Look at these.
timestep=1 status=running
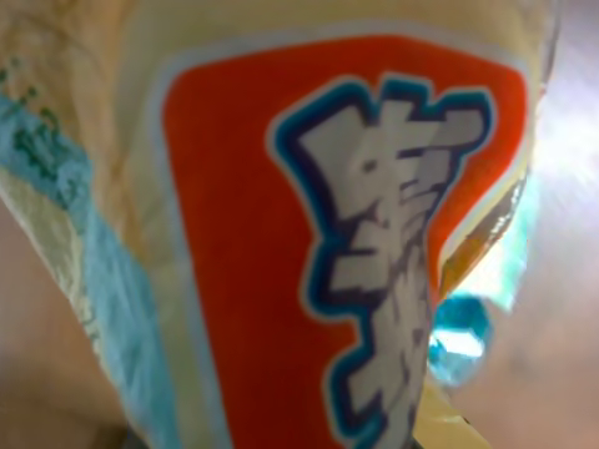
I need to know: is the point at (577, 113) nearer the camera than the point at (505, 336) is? yes
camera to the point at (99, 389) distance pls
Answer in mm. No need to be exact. 457 mm
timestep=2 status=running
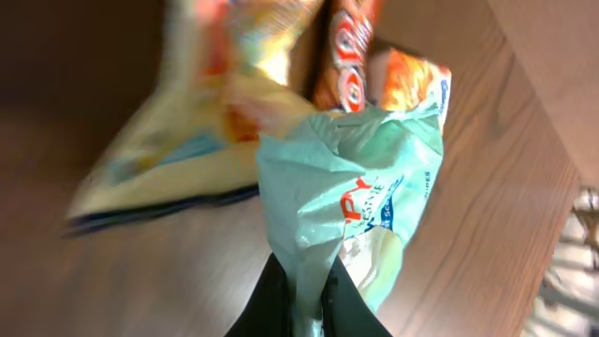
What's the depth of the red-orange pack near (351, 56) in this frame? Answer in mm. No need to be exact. 204 mm
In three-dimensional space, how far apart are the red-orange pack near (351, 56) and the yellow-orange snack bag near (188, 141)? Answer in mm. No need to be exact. 120 mm
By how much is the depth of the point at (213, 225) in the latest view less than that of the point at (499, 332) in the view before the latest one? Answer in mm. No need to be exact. 137 mm
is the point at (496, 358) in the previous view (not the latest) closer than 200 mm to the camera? no
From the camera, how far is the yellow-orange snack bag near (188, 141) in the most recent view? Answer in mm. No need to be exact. 164 mm
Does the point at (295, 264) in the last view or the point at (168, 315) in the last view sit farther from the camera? the point at (168, 315) in the last view
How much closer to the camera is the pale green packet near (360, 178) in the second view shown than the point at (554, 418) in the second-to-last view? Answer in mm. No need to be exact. 294 mm
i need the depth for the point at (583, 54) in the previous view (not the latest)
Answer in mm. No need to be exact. 198 mm
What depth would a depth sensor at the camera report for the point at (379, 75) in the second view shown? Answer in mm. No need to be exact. 216 mm
